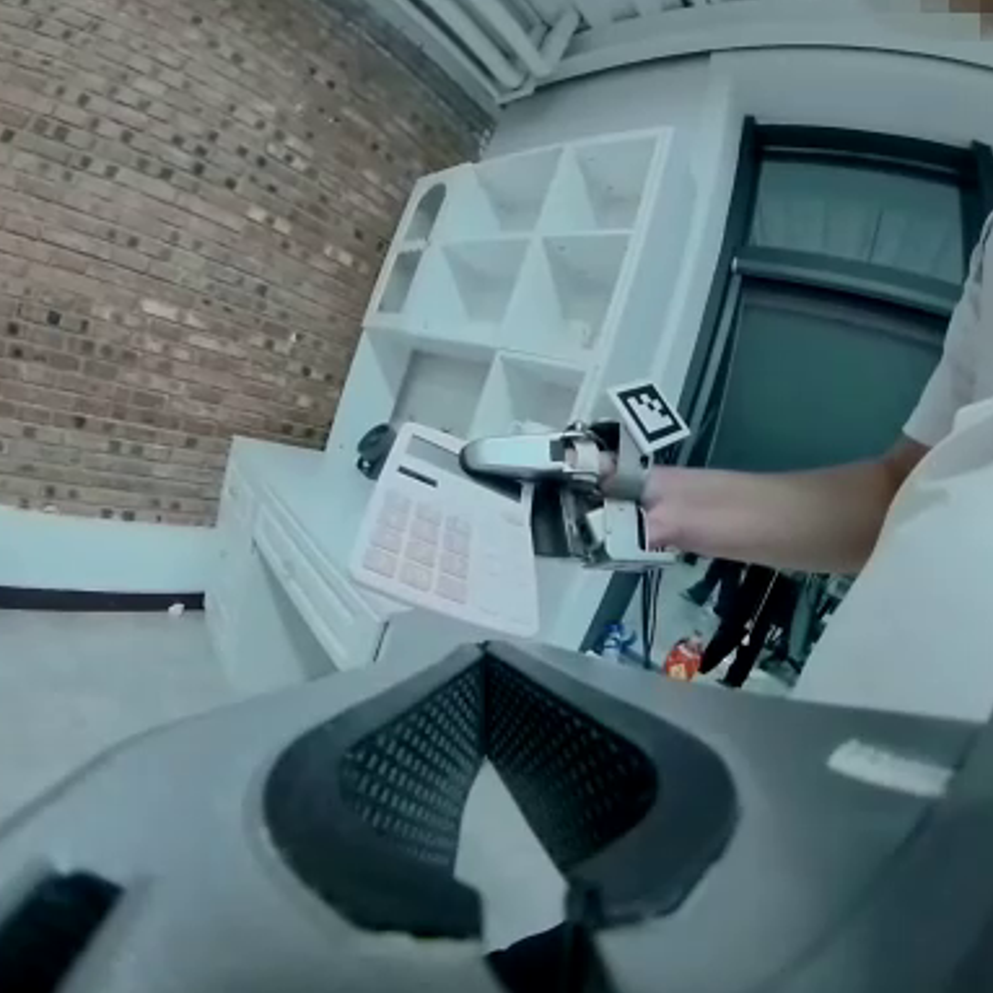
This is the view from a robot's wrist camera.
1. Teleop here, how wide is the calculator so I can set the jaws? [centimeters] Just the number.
12.2
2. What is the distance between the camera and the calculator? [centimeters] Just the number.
25.0
